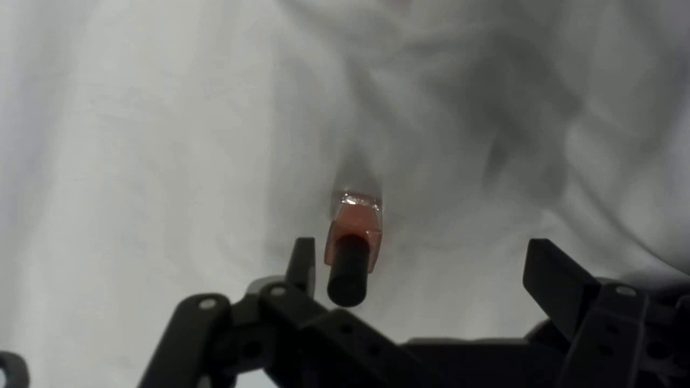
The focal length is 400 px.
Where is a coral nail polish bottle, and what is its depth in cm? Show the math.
Position in the image: (356, 232)
Edge pixels: (325, 246), (378, 253)
Apparent size = √((378 - 325)² + (253 - 246)²) = 53 px
True size ≈ 2.7 cm
Distance = focal length × true size / apparent size = 400 × 2.7 / 53 = 20.4 cm
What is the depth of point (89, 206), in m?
0.249
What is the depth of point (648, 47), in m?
0.193
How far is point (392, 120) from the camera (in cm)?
21.4
